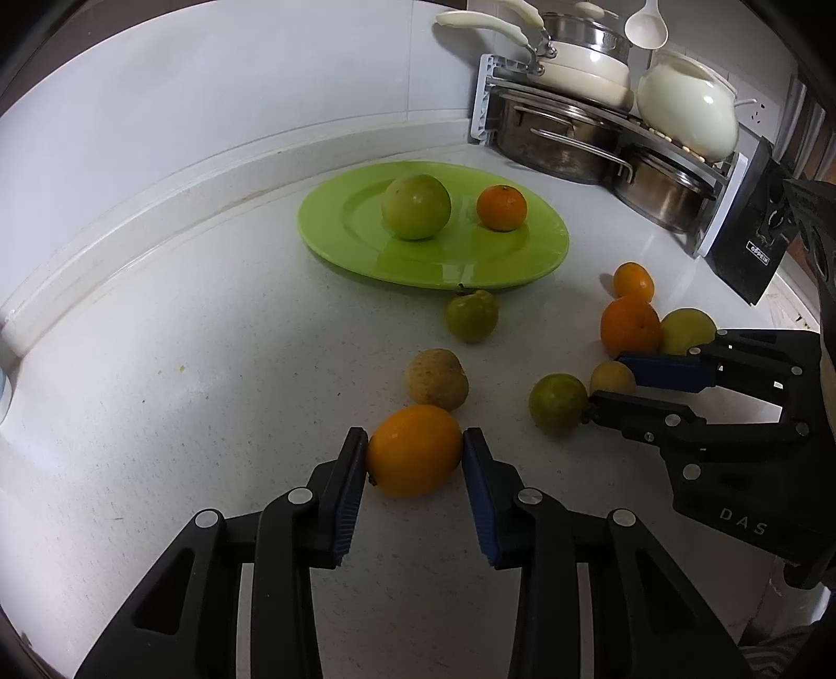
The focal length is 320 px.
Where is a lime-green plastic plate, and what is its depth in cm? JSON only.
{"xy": [340, 222], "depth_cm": 23.1}
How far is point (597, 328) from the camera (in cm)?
19.2
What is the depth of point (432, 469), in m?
0.11
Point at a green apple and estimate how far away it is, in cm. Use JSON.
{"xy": [416, 206], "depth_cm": 20.1}
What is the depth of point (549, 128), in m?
0.33
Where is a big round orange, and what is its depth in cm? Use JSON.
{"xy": [413, 451], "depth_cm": 10.6}
